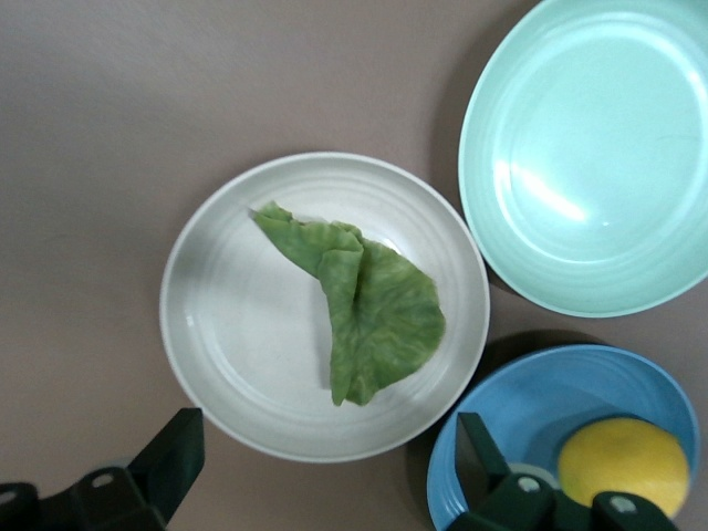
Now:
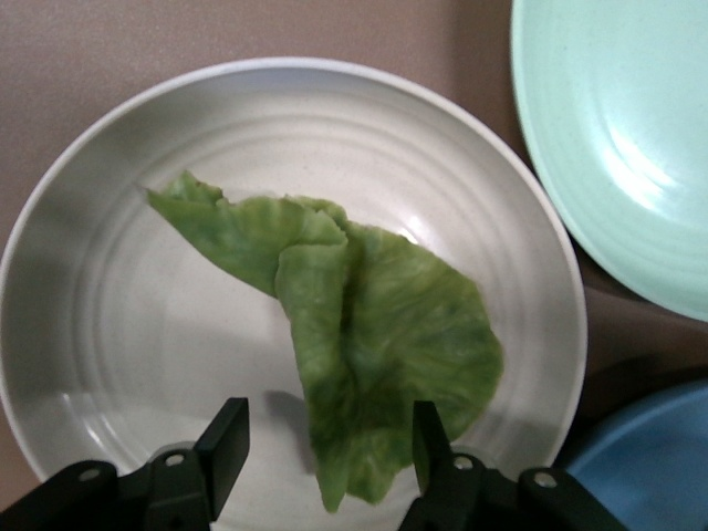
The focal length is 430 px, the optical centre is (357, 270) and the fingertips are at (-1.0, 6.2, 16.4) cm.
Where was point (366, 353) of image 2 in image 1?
[366, 314]
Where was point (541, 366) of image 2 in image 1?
[464, 331]
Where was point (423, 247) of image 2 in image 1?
[403, 256]
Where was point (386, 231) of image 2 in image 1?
[384, 246]
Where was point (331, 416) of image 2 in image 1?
[344, 347]
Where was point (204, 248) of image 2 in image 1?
[279, 246]
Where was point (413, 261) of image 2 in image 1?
[397, 264]
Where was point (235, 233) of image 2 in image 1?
[299, 239]
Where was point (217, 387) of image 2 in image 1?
[275, 327]
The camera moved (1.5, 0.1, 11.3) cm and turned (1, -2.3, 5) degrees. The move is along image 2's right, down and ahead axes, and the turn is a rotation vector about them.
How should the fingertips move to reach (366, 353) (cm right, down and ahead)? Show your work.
In image 1: (366, 314)
Lens distortion: small
Corrected for the turn = (366, 314) rotated by (-1, 2.3, -5) degrees = (387, 320)
Parallax in y = 320 − 353 = -33 px
Pixels from centre = 320 − 270 = 50 px
Depth = (focal length × move down − pixels from centre × move ahead) ÷ parallax = (430 × 0.1 − 50 × 11.3) ÷ (-33) = (43 − 565) ÷ (-33) = -522 ÷ (-33) = 15.8 cm
Right of the camera = (x − centre x) × depth ÷ focal length = (366 − 357) × 15.8 ÷ 430 = 0.3 cm
Down from the camera = (y − centre y) × depth ÷ focal length = (353 − 270) × 15.8 ÷ 430 = 3.0 cm
From the fingertips = (right, down, depth) − fingertips = (0.3, 3.0, 15.8) − (-1.0, 6.2, 16.4) = (1.3, -3.2, -0.6) cm
Between the fingers? no
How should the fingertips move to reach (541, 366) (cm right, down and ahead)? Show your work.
In image 1: (464, 331)
Lens distortion: small
Corrected for the turn = (464, 331) rotated by (-1, 2.3, -5) degrees = (488, 329)
Parallax in x = 488 − 541 = -53 px
Pixels from centre = 488 − 357 = 131 px
Depth = (focal length × move right − pixels from centre × move ahead) ÷ parallax = (430 × 1.5 − 131 × 11.3) ÷ (-53) = (645 − 1480.3) ÷ (-53) = -835.3 ÷ (-53) = 15.8 cm
Right of the camera = (x − centre x) × depth ÷ focal length = (541 − 357) × 15.8 ÷ 430 = 6.8 cm
Down from the camera = (y − centre y) × depth ÷ focal length = (366 − 270) × 15.8 ÷ 430 = 3.5 cm
From the fingertips = (right, down, depth) − fingertips = (6.8, 3.5, 15.8) − (-1.0, 6.2, 16.4) = (7.8, -2.7, -0.6) cm
Between the fingers? no
